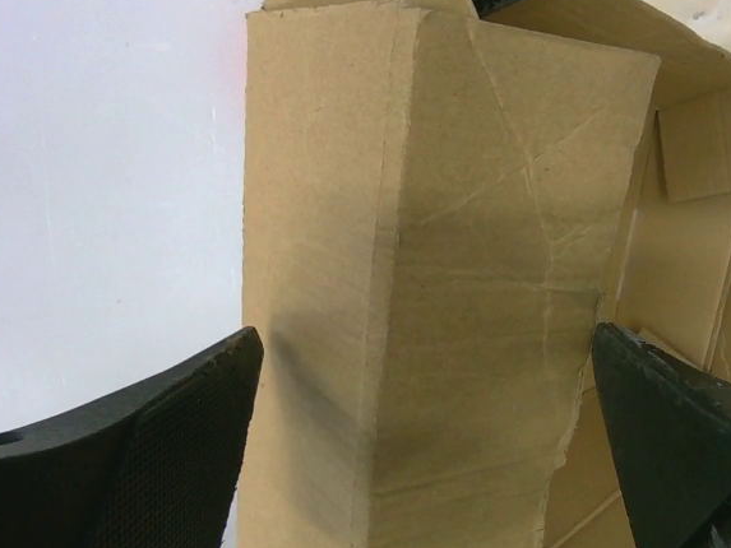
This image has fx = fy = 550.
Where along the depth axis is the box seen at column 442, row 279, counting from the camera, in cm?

about 11.9 cm

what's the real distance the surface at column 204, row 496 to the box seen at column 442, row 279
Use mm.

about 65 mm

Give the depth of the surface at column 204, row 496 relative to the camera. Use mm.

about 115 mm

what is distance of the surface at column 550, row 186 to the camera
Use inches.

about 4.8 in

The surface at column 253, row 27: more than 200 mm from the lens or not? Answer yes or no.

no

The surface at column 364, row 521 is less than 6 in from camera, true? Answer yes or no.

yes

